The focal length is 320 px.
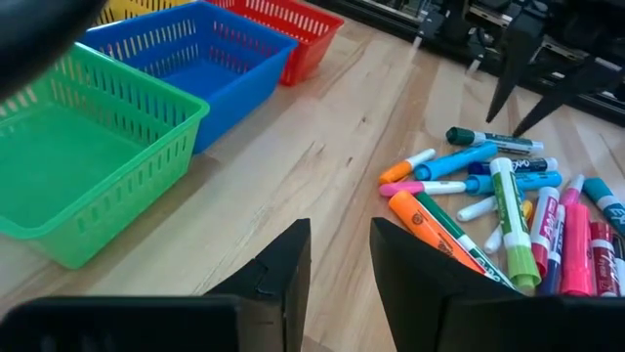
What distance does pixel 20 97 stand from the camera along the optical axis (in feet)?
0.697

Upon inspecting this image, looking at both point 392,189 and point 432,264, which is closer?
point 432,264

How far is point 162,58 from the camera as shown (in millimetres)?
292

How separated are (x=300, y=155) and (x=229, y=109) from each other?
0.229ft

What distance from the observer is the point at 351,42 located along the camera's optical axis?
0.499m

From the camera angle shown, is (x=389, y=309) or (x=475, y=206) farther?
(x=475, y=206)

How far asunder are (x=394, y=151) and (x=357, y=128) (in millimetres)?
44

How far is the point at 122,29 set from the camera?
245 mm

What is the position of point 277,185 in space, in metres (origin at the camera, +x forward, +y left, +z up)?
(0.241, 0.028, -0.005)

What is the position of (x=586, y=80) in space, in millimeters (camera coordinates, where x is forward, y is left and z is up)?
(251, -218, 79)

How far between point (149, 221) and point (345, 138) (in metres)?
0.185

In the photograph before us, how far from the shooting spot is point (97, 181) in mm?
200

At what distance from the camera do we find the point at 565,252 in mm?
249

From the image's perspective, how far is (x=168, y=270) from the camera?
17.4cm

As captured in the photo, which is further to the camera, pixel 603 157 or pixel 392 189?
pixel 603 157

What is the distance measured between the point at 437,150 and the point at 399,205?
124 millimetres

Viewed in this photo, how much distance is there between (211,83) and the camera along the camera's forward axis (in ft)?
1.029

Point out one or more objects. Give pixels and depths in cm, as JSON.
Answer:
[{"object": "green basket", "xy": [67, 167], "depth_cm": 20.2}]
